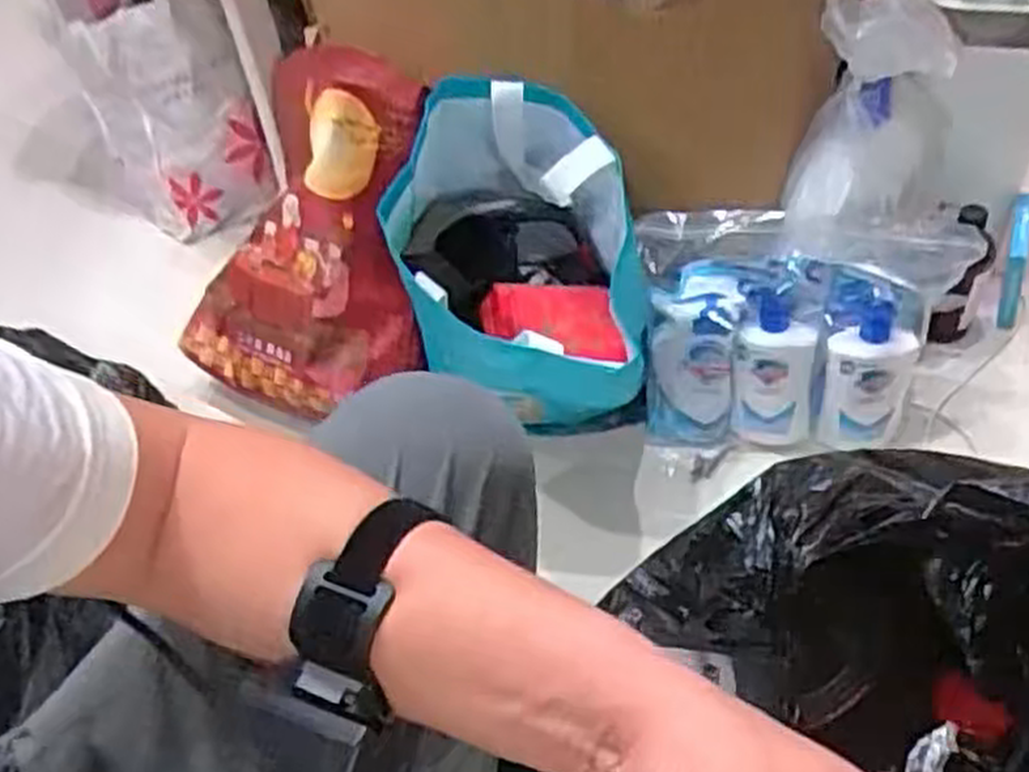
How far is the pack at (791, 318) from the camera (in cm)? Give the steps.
Endpoints: (639, 250), (988, 250)
Physical span: about 37.8 cm
Apparent span = 988 - 639 = 349 px
Focal length: about 940 px
Depth = focal length * physical span / apparent span = 940 * 37.8 / 349 = 101.8 cm
